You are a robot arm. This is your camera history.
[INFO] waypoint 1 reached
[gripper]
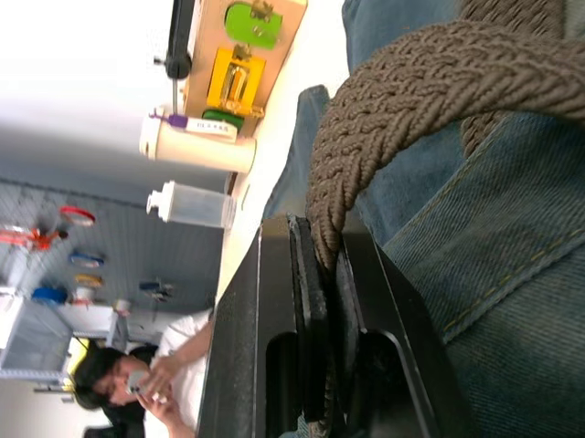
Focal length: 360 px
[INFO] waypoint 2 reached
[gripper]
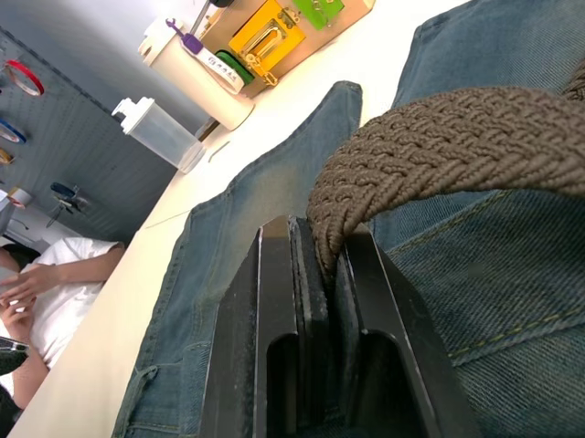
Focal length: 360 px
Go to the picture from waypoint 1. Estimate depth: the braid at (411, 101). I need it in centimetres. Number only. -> 7
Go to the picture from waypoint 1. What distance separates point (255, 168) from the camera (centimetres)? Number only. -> 61
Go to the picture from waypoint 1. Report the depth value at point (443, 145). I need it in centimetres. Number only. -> 14
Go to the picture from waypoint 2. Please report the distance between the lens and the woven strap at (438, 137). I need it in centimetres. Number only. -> 7
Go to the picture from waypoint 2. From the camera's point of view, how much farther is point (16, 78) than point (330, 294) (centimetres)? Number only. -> 77
